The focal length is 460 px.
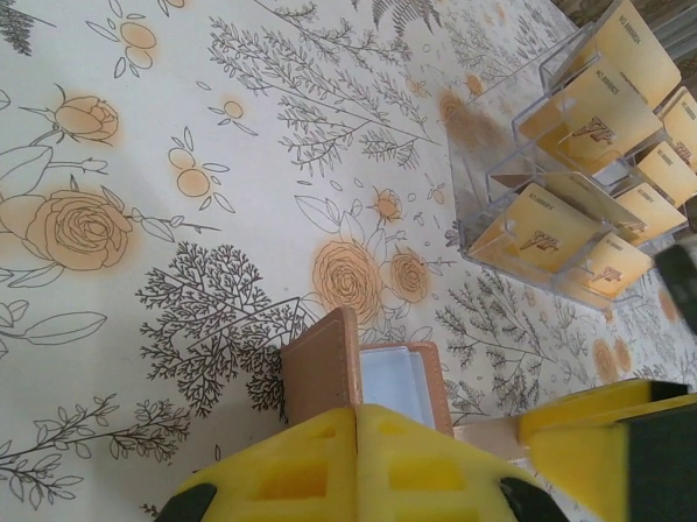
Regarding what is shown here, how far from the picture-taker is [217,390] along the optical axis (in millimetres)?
151

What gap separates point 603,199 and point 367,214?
0.454 ft

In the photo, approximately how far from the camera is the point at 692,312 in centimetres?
19.9

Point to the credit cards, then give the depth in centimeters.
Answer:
[590,159], 29.0 centimeters

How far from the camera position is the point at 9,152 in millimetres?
133

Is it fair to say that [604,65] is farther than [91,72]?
Yes

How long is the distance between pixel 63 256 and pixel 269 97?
115mm

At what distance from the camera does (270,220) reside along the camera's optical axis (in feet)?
0.612

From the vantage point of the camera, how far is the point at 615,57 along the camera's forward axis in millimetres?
247

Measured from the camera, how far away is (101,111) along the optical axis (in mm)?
154

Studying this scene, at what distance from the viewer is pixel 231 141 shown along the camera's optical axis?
0.186 meters

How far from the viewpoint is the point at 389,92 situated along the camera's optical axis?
0.273 meters

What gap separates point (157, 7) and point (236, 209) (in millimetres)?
88

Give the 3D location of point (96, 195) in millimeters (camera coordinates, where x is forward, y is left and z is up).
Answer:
(145, 81, 21)

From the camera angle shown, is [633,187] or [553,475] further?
[633,187]

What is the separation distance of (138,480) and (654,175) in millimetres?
350

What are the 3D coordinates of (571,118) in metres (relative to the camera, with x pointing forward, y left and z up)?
(0.258, -0.128, 0.082)

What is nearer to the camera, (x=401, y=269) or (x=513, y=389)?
(x=401, y=269)
